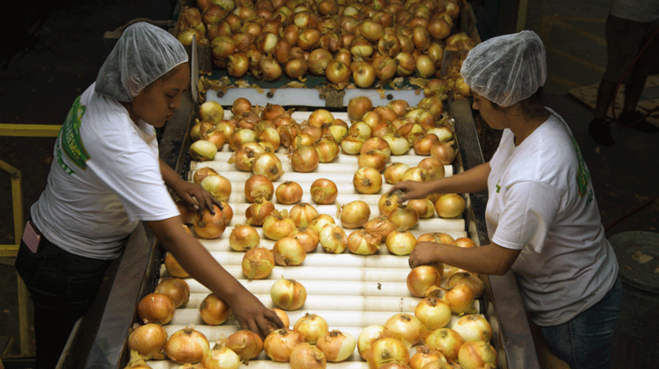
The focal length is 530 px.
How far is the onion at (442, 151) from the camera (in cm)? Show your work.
Endpoints: (430, 153), (455, 153)
True span ~ 12.8 cm
Span in the image = 455 - 430 = 25 px
Depth = focal length * true span / span in the image = 530 * 12.8 / 25 = 271.4 cm
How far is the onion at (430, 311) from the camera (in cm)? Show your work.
Endpoints: (414, 313), (451, 313)
True span ~ 13.1 cm
Span in the image = 451 - 414 = 37 px
Depth = focal length * true span / span in the image = 530 * 13.1 / 37 = 187.6 cm
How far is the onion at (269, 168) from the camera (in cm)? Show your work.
Endpoints: (252, 166), (281, 166)
True span ~ 14.3 cm
Span in the image = 281 - 252 = 29 px
Depth = focal length * true span / span in the image = 530 * 14.3 / 29 = 261.3 cm
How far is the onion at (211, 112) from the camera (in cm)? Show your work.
Endpoints: (198, 112), (223, 112)
True span ~ 14.1 cm
Span in the image = 223 - 198 = 25 px
Depth = focal length * true span / span in the image = 530 * 14.1 / 25 = 298.9 cm
